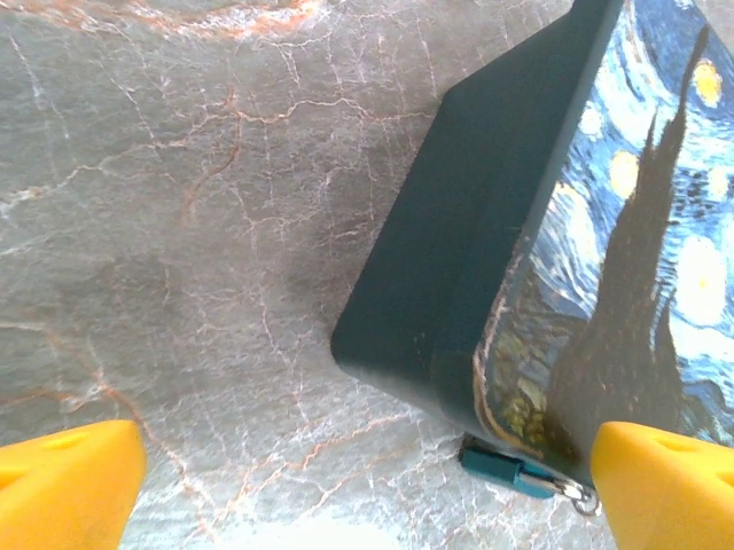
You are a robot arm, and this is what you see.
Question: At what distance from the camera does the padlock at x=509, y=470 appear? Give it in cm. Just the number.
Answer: 15.4

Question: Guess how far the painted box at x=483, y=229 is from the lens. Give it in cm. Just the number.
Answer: 10.0

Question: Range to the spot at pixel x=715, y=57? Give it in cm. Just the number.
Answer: 12.5

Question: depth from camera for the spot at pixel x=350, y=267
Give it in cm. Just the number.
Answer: 15.4

